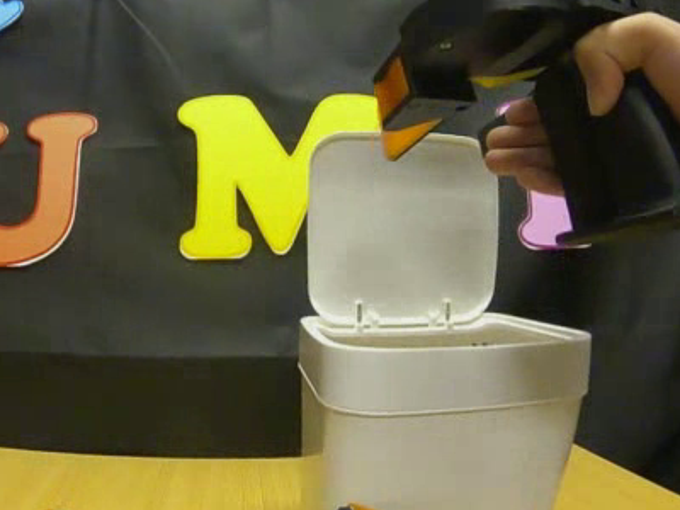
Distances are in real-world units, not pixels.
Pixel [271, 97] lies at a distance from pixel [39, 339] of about 22.3 inches.
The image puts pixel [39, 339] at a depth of 27.8 inches.
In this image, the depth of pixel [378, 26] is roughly 36.3 inches.
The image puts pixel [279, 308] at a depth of 31.9 inches.
